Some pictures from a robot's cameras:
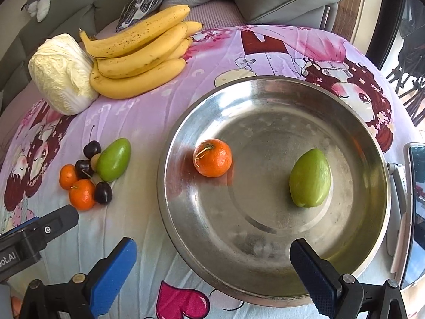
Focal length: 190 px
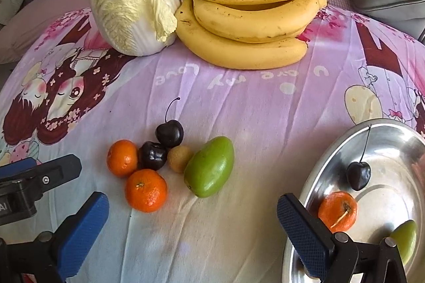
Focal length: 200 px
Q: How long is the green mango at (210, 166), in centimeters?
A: 5.3cm
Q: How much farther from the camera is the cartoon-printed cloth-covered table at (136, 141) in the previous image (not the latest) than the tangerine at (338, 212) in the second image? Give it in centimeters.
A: 10.1cm
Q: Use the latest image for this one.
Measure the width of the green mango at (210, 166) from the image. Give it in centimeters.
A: 3.6cm
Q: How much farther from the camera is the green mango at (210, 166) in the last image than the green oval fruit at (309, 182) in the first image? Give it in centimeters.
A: 2.3cm
